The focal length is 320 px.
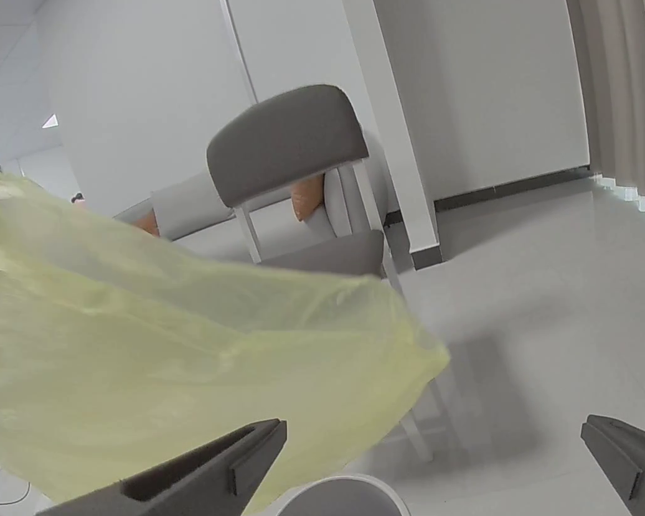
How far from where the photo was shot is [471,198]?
1.894m

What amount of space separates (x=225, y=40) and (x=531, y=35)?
6.269 ft

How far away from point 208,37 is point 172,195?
3.472 feet

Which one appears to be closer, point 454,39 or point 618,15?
point 618,15

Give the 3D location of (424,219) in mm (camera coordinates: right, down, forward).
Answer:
(431, -171, 1348)

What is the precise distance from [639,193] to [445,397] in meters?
1.435

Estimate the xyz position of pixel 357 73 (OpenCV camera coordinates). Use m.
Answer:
(0.152, -1.088, 1.777)

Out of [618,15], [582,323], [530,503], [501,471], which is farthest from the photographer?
[618,15]

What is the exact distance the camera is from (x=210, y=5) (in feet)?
6.162

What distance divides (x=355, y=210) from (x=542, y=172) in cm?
132.5

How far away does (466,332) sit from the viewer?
92.6 centimetres

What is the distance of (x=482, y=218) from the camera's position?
165.3 cm

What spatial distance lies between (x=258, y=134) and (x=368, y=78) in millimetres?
648

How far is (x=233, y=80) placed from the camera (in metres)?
2.041

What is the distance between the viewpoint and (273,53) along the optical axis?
1897 mm

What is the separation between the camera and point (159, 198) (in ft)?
7.420

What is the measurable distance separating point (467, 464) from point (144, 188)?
280.6 centimetres

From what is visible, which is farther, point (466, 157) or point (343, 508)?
point (466, 157)

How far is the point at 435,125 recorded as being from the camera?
1776 mm

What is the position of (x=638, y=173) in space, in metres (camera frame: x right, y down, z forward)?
(1.471, -0.440, 1.029)

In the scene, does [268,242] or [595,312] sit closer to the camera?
[595,312]

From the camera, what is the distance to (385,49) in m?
1.098

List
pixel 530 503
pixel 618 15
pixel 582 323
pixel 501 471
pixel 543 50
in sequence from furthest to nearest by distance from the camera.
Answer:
pixel 543 50 > pixel 618 15 > pixel 582 323 > pixel 501 471 > pixel 530 503
